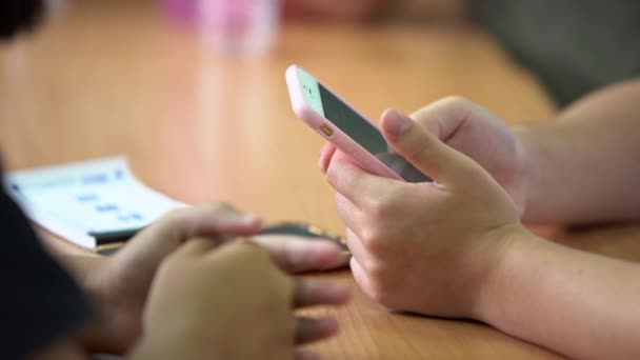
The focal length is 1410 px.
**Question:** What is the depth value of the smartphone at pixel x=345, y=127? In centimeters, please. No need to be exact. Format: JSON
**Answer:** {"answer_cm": 80}

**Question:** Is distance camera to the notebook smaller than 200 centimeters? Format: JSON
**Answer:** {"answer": true}

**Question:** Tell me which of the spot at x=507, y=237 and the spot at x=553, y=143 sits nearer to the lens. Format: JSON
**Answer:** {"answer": "spot at x=507, y=237"}

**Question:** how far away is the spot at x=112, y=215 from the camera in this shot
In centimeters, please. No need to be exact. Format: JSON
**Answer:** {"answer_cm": 94}

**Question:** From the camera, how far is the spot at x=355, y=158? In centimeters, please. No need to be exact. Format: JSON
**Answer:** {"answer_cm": 80}

